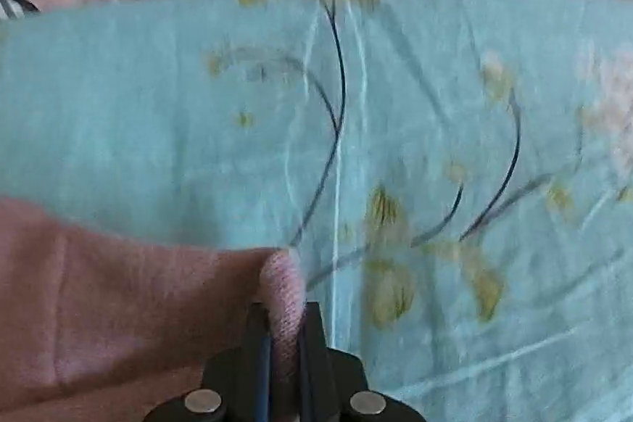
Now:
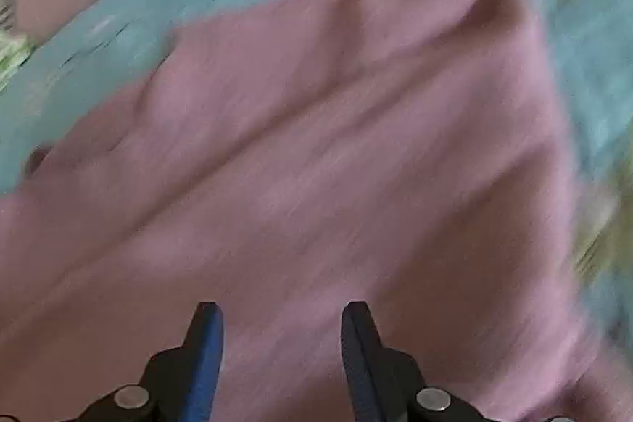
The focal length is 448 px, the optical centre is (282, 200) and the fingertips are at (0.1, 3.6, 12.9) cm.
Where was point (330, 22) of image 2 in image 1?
[6, 282]
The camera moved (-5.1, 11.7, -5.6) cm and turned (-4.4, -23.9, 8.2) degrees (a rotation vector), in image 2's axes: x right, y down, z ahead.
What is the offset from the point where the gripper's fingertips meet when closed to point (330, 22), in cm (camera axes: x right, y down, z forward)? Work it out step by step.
Same point in image 1: (6, 282)
Lens distortion: too large to triangulate
Depth by eye ~ 21.5 cm
Right of the camera ~ 2.5 cm
Down from the camera ~ -9.1 cm
Offset = (right, down, depth) - fingertips = (2.5, -9.1, 21.5) - (0.1, 3.6, 12.9) = (2.4, -12.7, 8.6) cm
Between the fingers? no
